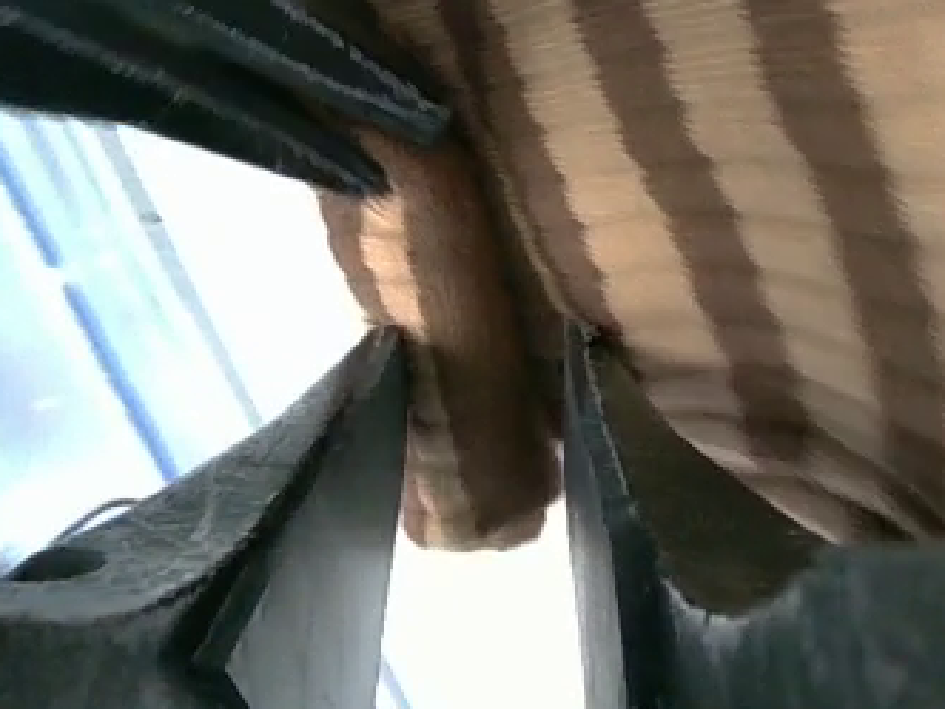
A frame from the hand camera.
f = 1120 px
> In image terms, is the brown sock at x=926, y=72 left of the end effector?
no
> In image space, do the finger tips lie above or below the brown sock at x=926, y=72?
below
